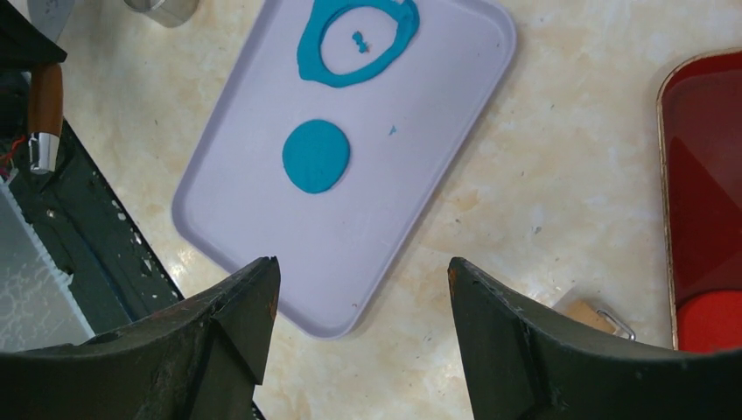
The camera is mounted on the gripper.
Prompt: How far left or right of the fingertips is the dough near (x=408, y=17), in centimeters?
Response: right 3.5 centimeters

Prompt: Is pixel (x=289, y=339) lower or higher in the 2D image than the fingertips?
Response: lower

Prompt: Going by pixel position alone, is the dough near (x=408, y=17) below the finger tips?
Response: no

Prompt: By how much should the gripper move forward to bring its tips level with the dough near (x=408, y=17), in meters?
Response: 0.240 meters

